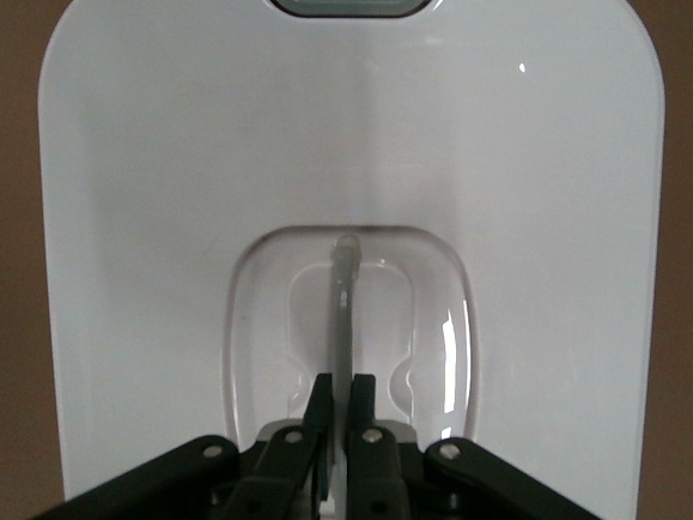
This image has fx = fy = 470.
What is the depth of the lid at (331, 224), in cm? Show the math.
Physical size ≈ 23.7 cm
Opposite edges: (44, 210), (656, 241)
Apparent size = √((656 − 44)² + (241 − 210)²) = 613 px
Depth = focal length × physical size / apparent size = 470 × 23.7 / 613 = 18.2 cm
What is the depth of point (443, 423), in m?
0.190
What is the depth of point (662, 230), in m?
0.195
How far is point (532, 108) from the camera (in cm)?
17.0
